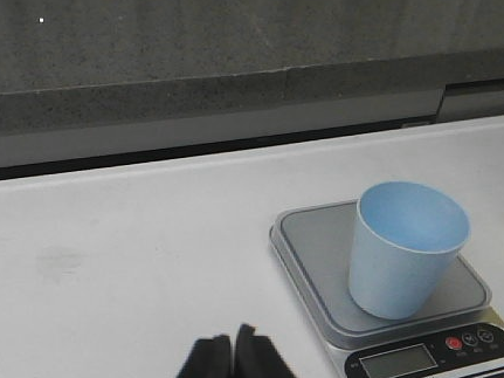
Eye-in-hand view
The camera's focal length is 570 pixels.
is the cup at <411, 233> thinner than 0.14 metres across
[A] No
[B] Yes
[B] Yes
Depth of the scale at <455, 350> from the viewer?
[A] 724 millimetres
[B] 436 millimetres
[B] 436 millimetres
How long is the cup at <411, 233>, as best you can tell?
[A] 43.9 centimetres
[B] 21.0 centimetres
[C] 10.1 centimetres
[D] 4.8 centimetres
[C] 10.1 centimetres
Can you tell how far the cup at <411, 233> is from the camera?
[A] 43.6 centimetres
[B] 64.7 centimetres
[A] 43.6 centimetres
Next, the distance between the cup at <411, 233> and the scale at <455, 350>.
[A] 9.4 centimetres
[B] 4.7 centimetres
[A] 9.4 centimetres
